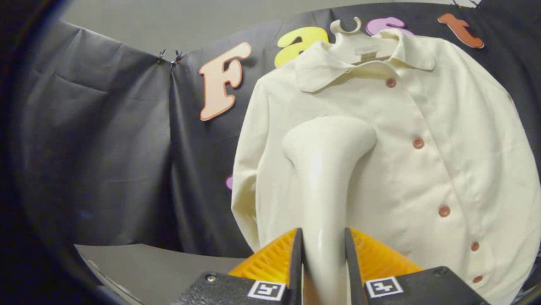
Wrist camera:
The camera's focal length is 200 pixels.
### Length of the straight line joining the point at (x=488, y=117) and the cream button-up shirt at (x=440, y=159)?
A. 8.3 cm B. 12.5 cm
B

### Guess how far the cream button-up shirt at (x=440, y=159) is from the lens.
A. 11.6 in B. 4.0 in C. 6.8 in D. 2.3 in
C

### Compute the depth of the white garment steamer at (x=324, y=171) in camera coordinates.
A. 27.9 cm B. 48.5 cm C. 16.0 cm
C

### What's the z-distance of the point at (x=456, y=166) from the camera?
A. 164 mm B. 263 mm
A

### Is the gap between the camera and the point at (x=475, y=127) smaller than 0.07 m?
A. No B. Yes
A

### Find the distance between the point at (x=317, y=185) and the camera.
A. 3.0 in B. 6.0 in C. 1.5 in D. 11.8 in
B

